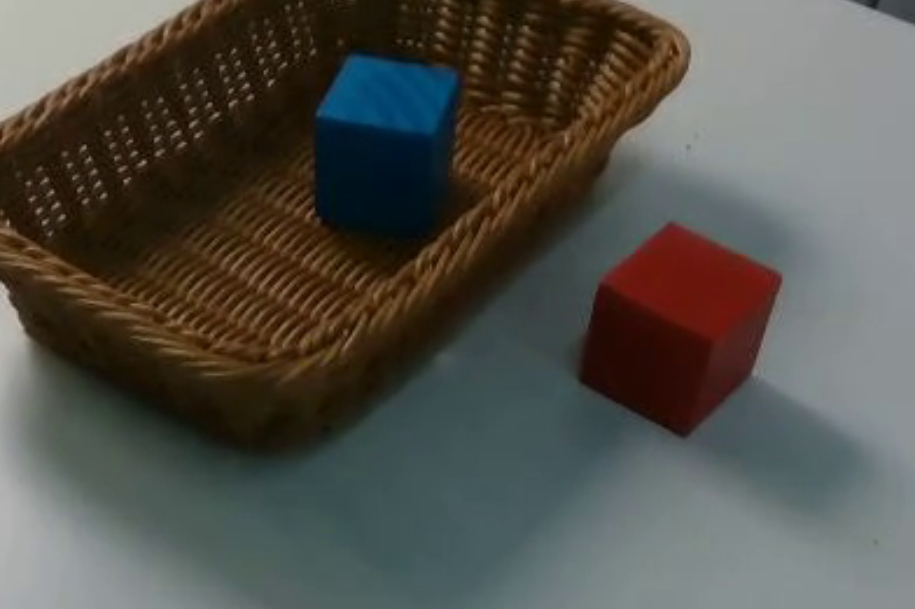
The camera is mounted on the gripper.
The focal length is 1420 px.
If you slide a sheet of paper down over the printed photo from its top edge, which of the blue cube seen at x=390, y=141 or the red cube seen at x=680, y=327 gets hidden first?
the blue cube
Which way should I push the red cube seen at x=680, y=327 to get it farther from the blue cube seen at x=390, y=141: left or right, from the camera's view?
right
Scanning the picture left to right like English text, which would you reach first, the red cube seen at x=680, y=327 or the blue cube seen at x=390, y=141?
the blue cube
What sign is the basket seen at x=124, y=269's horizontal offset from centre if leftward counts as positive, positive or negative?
positive
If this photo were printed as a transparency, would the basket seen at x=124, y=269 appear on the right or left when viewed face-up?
left
